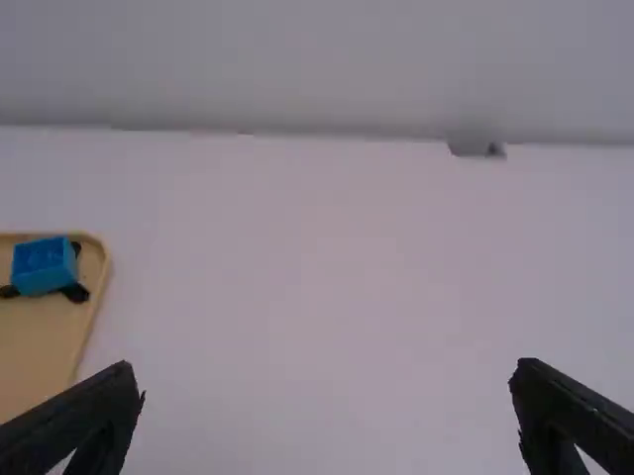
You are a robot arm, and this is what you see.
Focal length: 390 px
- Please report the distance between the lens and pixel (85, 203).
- 345 mm
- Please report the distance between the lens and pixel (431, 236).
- 356 mm
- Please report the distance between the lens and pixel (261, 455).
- 218 mm
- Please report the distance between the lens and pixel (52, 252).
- 270 mm
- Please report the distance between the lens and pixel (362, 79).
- 422 mm
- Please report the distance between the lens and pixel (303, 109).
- 442 mm
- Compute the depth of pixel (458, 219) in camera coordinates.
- 376 mm
